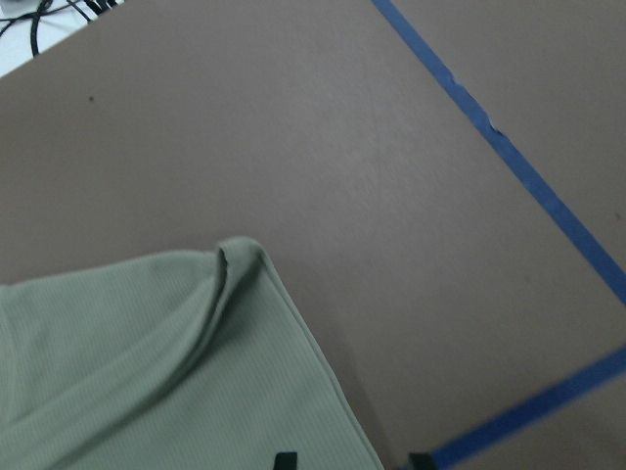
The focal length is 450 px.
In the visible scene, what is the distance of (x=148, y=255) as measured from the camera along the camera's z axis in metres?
0.28

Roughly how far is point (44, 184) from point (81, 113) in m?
0.06

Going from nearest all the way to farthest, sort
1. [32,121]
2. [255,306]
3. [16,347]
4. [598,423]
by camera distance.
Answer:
1. [598,423]
2. [255,306]
3. [16,347]
4. [32,121]

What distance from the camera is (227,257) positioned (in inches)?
10.20

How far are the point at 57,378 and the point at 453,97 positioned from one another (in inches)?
11.31

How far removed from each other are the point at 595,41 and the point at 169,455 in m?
0.33

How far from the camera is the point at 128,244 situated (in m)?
0.28

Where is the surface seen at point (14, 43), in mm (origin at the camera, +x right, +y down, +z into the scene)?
(-369, -233, 552)

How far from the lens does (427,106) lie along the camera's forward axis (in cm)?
27.3

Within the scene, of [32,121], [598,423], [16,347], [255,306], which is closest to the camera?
[598,423]

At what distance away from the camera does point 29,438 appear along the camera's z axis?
255 millimetres

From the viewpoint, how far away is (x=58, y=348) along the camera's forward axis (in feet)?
0.89

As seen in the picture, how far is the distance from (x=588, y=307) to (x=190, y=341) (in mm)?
205

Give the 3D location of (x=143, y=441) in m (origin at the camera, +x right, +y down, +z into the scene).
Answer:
(-0.090, 0.110, 0.239)

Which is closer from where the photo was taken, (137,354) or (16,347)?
(137,354)

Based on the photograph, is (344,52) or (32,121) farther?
(32,121)

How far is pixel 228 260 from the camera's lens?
10.14 inches

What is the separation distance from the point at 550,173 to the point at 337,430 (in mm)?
172

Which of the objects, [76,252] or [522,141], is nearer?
[522,141]

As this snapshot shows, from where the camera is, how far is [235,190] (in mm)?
282

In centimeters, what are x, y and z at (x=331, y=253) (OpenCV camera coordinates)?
(1.0, 1.1, 25.5)

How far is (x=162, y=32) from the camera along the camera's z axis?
34.8 cm

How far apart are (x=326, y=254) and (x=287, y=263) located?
0.02m
